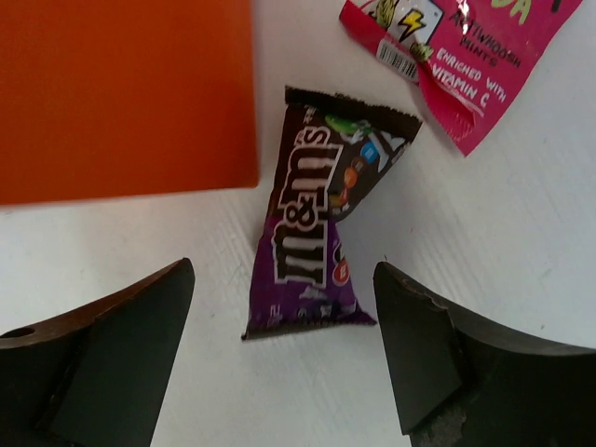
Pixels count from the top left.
Q1. Let me know the depth of the magenta packet at pixel (456, 56).
A1. 14.7cm

Q2. Estimate the distance between the camera and the bag at pixel (305, 219).
A2. 14.3cm

Q3. Please tell me the depth of the spot at pixel (154, 239) as seen from the camera.
A3. 20.0cm

Q4. which is nearer, the spot at pixel (482, 361) or the spot at pixel (508, 134)
A4. the spot at pixel (482, 361)

